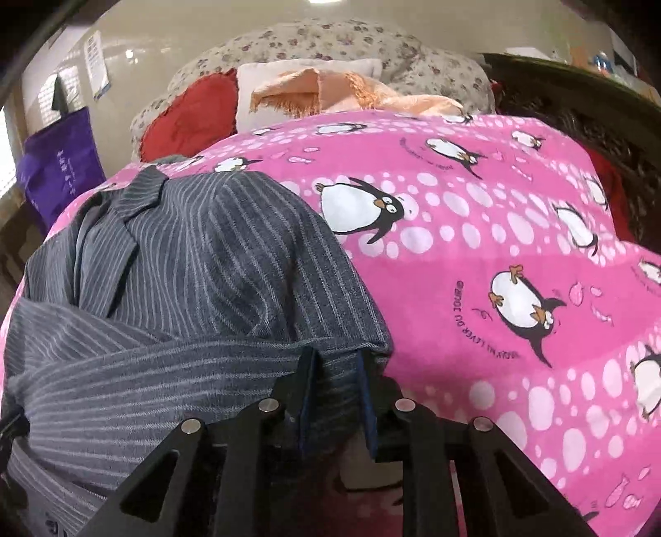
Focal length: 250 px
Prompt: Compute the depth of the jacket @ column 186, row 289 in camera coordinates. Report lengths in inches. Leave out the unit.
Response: 4.6

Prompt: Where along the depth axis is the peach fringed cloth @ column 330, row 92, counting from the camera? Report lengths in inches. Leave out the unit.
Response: 16.3

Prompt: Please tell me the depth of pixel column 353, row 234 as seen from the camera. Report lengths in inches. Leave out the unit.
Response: 5.3

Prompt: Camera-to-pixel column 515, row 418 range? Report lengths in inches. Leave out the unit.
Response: 3.3

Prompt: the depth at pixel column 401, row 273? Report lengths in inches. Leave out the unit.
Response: 4.8

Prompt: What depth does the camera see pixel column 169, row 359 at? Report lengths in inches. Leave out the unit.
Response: 3.9

